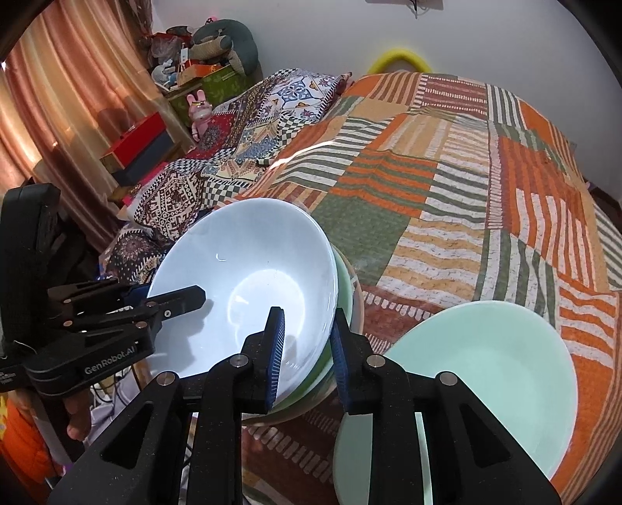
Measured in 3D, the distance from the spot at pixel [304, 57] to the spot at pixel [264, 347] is 164 cm.
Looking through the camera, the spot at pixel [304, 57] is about 111 cm away.
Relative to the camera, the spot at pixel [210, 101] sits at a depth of 112 cm.
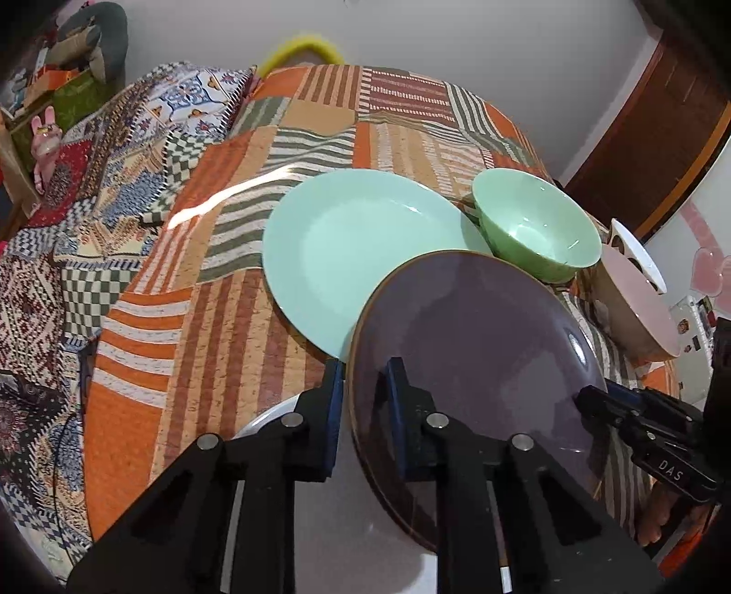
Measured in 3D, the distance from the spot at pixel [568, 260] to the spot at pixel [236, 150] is 43 cm.
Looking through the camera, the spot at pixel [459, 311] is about 16 cm away.
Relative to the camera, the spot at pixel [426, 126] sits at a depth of 43 cm.
